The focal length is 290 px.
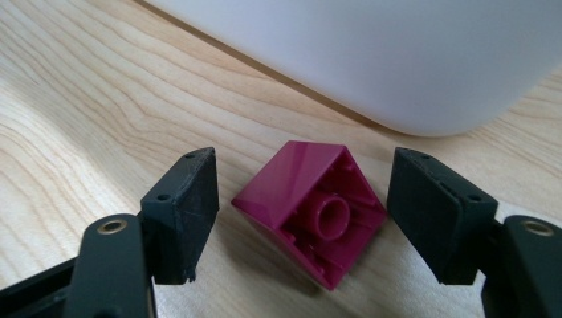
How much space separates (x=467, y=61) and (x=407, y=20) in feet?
0.061

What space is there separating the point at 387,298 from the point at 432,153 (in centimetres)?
5.8

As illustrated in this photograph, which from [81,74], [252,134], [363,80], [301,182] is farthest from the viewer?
[81,74]

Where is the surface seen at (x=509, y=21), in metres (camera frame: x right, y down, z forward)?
(0.048, -0.029, 0.060)

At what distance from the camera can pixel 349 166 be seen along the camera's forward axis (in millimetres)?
75

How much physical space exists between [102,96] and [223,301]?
0.111 metres

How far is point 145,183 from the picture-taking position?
0.379ft

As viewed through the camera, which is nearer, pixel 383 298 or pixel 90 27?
pixel 383 298

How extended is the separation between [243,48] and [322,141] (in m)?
0.053

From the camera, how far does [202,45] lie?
149 mm

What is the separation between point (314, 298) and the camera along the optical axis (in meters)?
0.093

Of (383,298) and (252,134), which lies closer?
(383,298)

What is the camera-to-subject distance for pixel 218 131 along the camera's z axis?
12.4 cm

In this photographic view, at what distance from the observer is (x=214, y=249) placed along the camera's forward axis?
0.334ft

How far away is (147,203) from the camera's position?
63mm

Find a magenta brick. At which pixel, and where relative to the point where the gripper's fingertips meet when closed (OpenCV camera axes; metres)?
(312, 207), offset (-0.001, 0.006, -0.038)

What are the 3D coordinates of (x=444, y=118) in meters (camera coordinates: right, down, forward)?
(0.054, -0.013, 0.094)

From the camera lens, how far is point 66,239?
0.351 ft
